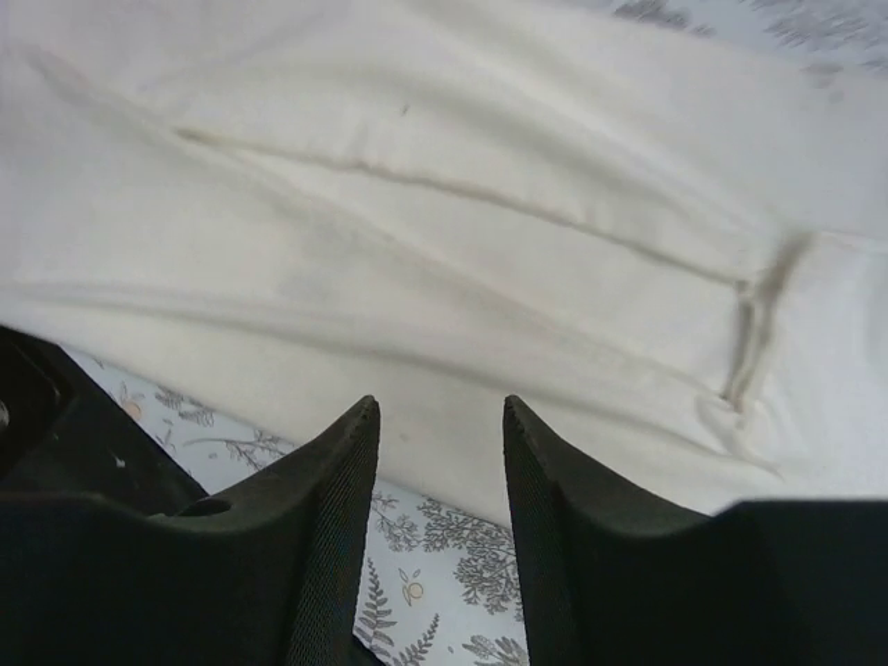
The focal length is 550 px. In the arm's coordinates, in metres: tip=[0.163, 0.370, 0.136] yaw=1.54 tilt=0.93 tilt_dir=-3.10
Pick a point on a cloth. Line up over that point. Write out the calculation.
Cloth: at (219, 172)
Going straight down, the gripper lands at: (466, 392)
Error right in the picture ≈ -0.129 m
Error up in the picture ≈ 0.113 m
Picture right, in the arm's axes = (cos(yaw), sin(yaw)) = (cos(1.54), sin(1.54)) = (0.031, 1.000)
Picture up, in the arm's axes = (-sin(yaw), cos(yaw)) = (-1.000, 0.031)
Move = error right * picture right + error up * picture up = -0.129 * (0.031, 1.000) + 0.113 * (-1.000, 0.031) = (-0.117, -0.125) m
New position = tip + move = (0.163, 0.370) + (-0.117, -0.125) = (0.046, 0.245) m
Distance to move = sqrt((-0.117)^2 + (-0.125)^2) = 0.171 m
Lined up before moving (within 0.02 m)? 0.171 >= 0.02, so no
